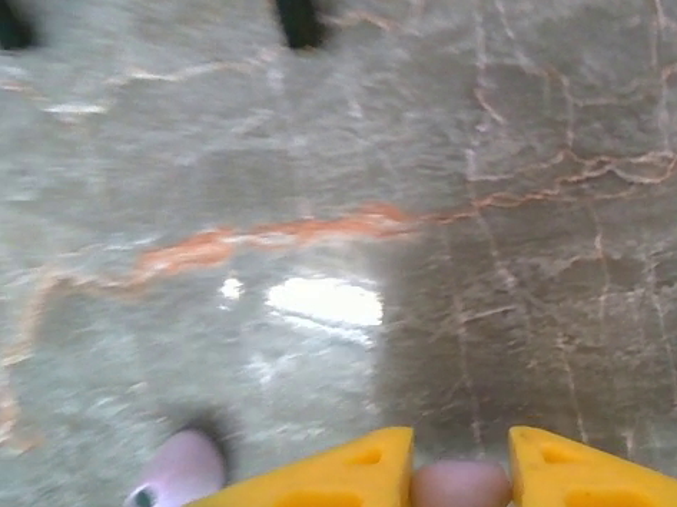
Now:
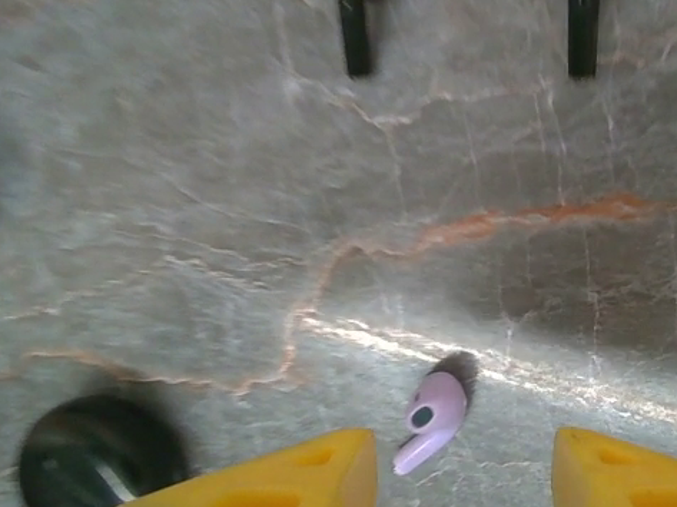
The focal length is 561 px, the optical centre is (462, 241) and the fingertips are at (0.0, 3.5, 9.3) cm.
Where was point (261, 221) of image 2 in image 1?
out of view
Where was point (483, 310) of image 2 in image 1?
[231, 353]
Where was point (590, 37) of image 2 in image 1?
out of view
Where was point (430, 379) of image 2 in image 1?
[179, 437]
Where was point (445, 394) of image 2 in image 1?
[200, 455]
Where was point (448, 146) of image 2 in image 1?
[156, 144]
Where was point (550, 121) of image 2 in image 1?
[278, 107]
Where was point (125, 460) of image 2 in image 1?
out of view
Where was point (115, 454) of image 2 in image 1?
out of view
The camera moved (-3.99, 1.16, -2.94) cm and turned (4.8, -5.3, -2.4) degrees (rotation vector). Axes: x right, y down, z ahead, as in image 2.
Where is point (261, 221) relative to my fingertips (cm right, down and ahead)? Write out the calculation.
Same point in image 1: out of view, so can't triangulate
Depth ≈ 14.7 cm
Right of the camera = (x - centre x) * depth / focal length = (261 - 462) * 14.7 / 561 = -5.3 cm
Down from the camera = (y - centre y) * depth / focal length = (221 - 241) * 14.7 / 561 = -0.5 cm
Offset = (right, down, depth) - fingertips = (-5.3, -0.5, 14.7) - (0.0, 3.5, 9.3) = (-5.3, -4.0, 5.4) cm
Between the fingers? no
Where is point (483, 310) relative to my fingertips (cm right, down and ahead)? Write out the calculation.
Same point in image 1: (231, 353)
Lens distortion: small
Without the rotation = (231, 353) rotated by (-4.8, 5.3, 2.4) degrees = (280, 390)
Shift in x = 280 - 483 = -203 px
Pixels from centre = 280 - 462 = -182 px
Depth = (focal length * move right - pixels from centre * move ahead) / shift = (561 * (-3.99) - (-182) * (-2.94)) / (-203) = (-2238.39 - 535.08) / (-203) = -2773.47 / (-203) = 13.7 cm
Right of the camera = (x - centre x) * depth / focal length = (483 - 462) * 13.7 / 561 = 0.5 cm
Down from the camera = (y - centre y) * depth / focal length = (310 - 241) * 13.7 / 561 = 1.7 cm
Offset = (right, down, depth) - fingertips = (0.5, 1.7, 13.7) - (0.0, 3.5, 9.3) = (0.5, -1.8, 4.4) cm
Between the fingers? no
